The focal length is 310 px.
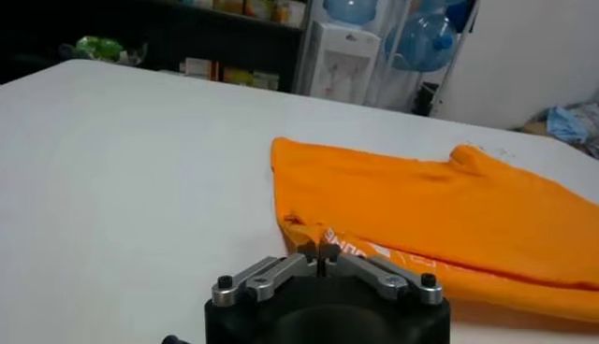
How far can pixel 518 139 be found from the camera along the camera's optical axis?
0.750 metres

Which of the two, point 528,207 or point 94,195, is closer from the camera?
point 94,195

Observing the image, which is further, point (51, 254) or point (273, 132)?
point (273, 132)

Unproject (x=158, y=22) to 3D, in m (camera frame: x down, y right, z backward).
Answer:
(-0.826, -0.757, -1.642)

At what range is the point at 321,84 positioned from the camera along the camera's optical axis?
1.557 m

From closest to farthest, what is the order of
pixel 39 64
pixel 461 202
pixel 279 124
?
pixel 461 202
pixel 279 124
pixel 39 64

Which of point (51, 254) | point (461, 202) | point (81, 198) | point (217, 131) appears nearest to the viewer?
point (51, 254)

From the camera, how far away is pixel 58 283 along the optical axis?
0.222 meters

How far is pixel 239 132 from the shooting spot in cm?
48.8

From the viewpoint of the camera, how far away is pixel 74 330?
0.649 ft

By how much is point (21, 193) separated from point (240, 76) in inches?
61.40

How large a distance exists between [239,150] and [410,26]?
144.4 centimetres

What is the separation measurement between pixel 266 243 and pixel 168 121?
0.291 meters

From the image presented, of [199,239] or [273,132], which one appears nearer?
[199,239]

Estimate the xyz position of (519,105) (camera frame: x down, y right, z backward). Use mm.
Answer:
(-496, 1518, -2108)

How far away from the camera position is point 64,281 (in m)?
0.223

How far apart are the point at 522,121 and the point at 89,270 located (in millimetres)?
2658

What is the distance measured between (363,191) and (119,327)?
0.978ft

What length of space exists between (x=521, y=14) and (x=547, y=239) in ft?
6.609

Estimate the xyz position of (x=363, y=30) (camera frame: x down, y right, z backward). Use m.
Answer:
(-0.734, 0.320, -1.539)

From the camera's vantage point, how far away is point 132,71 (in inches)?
24.73

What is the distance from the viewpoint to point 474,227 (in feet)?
1.246

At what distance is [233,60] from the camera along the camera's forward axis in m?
1.775
